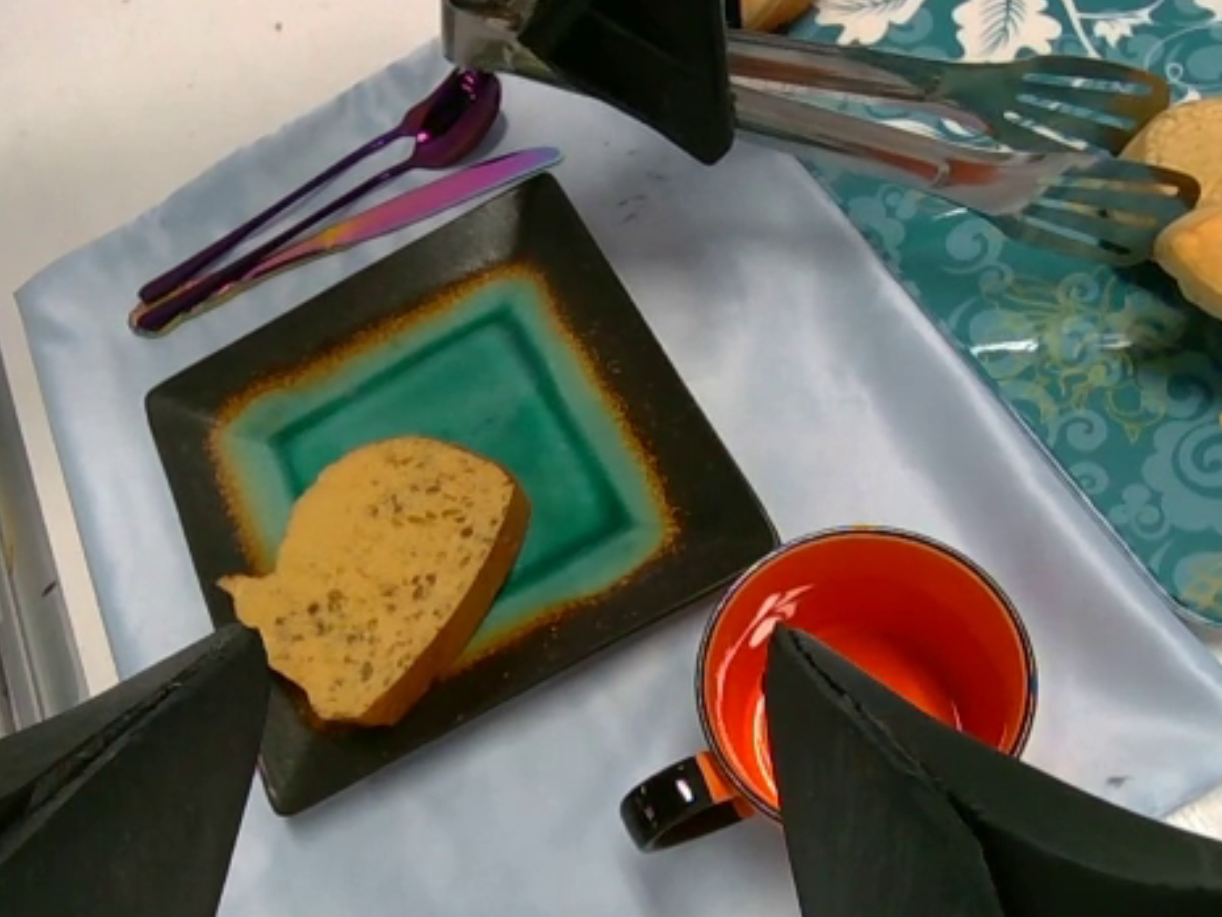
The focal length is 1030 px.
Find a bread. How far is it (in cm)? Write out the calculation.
Pixel: (387, 563)
Opposite edges: (287, 679), (489, 461)
Span in pixels = sqrt((489 - 287)**2 + (679 - 461)**2) = 297 px
Actual span ~ 10.9 cm
Distance from the camera = focal length * actual span / span in pixels = 1030 * 10.9 / 297 = 37.8 cm
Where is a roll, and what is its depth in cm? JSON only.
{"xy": [1220, 143], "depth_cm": 35.5}
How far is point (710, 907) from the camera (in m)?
0.343
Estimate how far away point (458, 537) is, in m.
0.382
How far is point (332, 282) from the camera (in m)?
0.491
